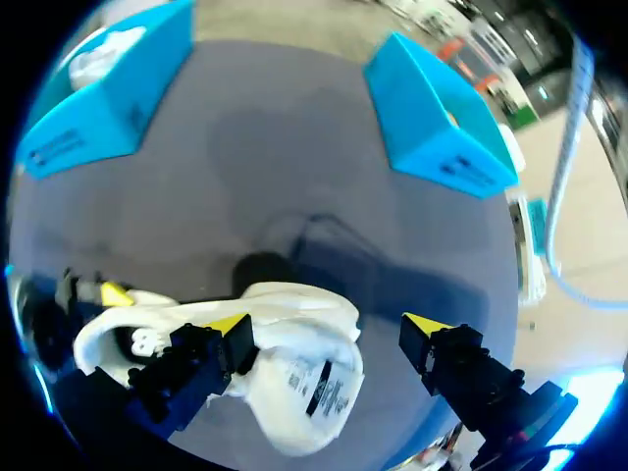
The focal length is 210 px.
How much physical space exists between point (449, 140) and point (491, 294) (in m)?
0.434

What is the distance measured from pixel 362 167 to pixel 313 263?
0.551ft

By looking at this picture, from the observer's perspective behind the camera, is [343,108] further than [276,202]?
Yes

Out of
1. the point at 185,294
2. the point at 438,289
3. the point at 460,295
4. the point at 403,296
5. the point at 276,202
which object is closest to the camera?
the point at 185,294

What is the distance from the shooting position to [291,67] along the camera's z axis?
0.293m

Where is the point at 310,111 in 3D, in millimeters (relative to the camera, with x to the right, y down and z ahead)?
(-28, -211, 288)

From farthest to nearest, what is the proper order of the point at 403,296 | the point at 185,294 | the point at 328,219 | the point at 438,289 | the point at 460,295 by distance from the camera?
the point at 460,295 → the point at 438,289 → the point at 403,296 → the point at 328,219 → the point at 185,294

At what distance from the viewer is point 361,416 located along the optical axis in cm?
23.5

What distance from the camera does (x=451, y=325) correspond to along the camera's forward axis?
334mm

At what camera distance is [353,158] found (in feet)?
0.990

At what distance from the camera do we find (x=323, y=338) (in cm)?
16.0

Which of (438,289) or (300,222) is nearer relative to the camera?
(300,222)

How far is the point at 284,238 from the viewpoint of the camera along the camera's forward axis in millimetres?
242

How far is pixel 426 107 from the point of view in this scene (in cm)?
23.0

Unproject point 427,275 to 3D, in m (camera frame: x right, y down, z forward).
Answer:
(0.171, 0.058, 0.323)

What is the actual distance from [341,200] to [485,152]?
0.261m

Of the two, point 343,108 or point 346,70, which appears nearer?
point 343,108

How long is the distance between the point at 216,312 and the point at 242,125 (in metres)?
0.244

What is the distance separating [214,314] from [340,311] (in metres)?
0.117

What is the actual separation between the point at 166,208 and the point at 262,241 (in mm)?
131

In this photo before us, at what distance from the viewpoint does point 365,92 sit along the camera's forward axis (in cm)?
35.0

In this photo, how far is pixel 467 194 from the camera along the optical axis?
0.429 metres

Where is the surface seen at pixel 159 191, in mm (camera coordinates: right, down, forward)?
(-209, -61, 188)
